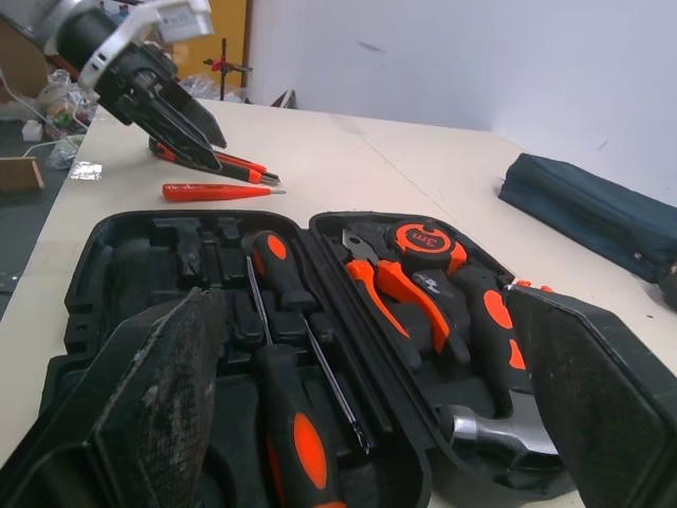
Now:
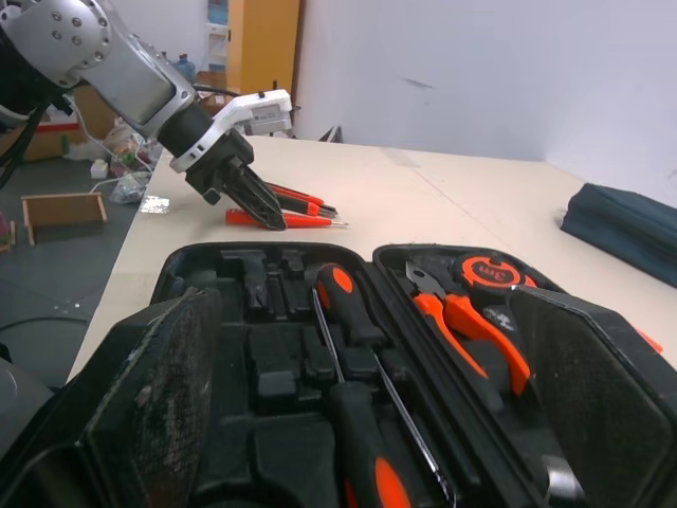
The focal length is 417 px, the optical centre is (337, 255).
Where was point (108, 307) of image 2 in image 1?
[32, 277]
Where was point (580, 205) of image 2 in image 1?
[516, 174]
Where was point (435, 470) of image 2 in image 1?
[352, 421]
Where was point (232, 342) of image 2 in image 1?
hidden
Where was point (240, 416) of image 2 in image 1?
hidden
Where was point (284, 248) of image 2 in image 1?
[219, 216]
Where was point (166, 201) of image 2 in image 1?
[99, 167]
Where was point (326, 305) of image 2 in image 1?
[260, 272]
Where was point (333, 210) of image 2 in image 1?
[276, 177]
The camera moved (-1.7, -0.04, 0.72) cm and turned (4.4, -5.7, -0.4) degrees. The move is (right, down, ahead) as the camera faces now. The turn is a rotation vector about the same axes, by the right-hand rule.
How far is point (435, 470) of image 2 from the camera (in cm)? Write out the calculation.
In image 1: (352, 421)
Lens distortion: small
Corrected for the turn = (352, 421) rotated by (-4.4, 5.7, 0.4) degrees = (394, 461)
Disparity in x = 394 - 435 = -41 px
Pixels from centre = 394 - 337 = 57 px
Depth = (focal length × move right - pixels from centre × move ahead) / disparity = (417 × (-1.7) - 57 × 0.72) / (-41) = (-708.9 - 41.04) / (-41) = -749.94 / (-41) = 18.3 cm
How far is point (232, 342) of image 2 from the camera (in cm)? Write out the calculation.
In image 1: hidden, so can't triangulate
Estimated depth ≈ 24.9 cm
